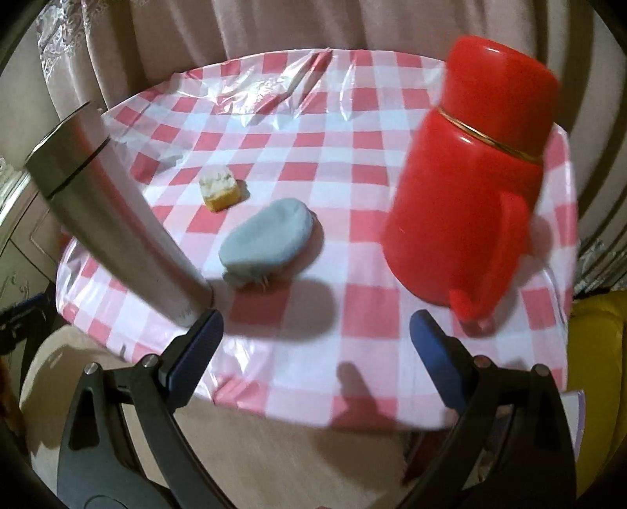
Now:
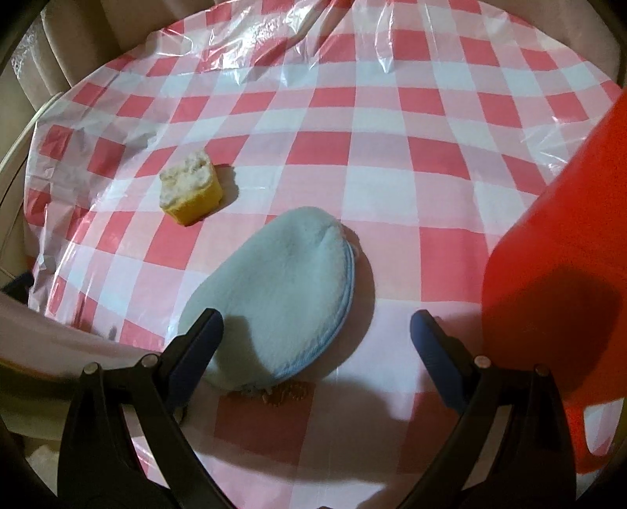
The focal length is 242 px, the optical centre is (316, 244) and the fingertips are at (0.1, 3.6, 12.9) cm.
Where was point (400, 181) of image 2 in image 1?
[344, 188]
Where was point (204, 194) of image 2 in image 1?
[231, 193]
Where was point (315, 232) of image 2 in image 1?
[293, 207]
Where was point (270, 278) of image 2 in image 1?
[269, 226]
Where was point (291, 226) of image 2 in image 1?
[281, 205]
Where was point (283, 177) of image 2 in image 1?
[276, 187]
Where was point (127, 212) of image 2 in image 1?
[166, 206]
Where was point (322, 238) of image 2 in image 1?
[297, 209]
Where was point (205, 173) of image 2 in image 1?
[232, 181]
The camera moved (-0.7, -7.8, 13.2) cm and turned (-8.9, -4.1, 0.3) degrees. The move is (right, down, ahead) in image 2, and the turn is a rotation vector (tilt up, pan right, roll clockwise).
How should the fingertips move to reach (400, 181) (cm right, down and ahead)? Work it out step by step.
Match in image 1: (344, 188)
Lens distortion: too large to triangulate
Depth by eye ~ 17.9 cm
Right of the camera ~ 6.6 cm
Down from the camera ~ -5.0 cm
From the fingertips = (right, down, depth) - fingertips = (6.6, -5.0, 17.9) - (0.1, 3.6, 12.9) = (6.5, -8.6, 5.0) cm
Would the fingertips close on that exact spot? no
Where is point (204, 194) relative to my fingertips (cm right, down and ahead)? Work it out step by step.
Match in image 1: (231, 193)
Lens distortion: small
Without the rotation = (231, 193) rotated by (8.9, 4.1, -0.3) degrees = (246, 154)
Parallax in x = 246 - 204 = 42 px
Pixels from centre = 246 - 316 = -70 px
Depth = (focal length * move right - pixels from centre * move ahead) / parallax = (242 * (-0.7) - (-70) * 13.2) / 42 = (-169.4 - (-924)) / 42 = 754.6 / 42 = 18.0 cm
Right of the camera ~ -9.2 cm
Down from the camera ~ -4.1 cm
From the fingertips = (right, down, depth) - fingertips = (-9.2, -4.1, 18.0) - (0.1, 3.6, 12.9) = (-9.3, -7.7, 5.1) cm
Would the fingertips close on that exact spot? no
